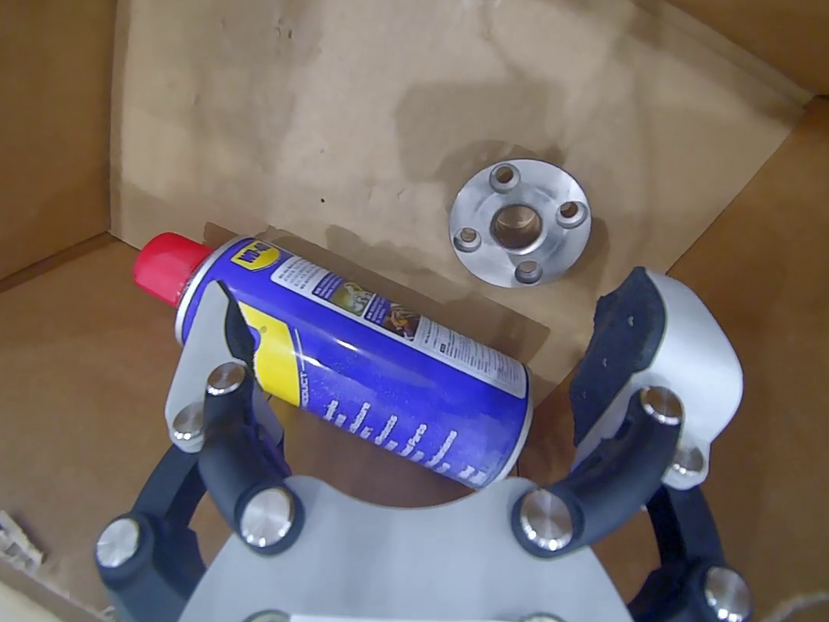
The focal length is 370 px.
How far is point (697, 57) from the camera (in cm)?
12.8
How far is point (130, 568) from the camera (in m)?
0.058
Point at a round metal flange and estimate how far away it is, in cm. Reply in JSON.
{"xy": [521, 221], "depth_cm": 15.1}
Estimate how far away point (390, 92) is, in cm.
15.6
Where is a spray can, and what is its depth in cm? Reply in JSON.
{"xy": [358, 357], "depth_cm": 15.3}
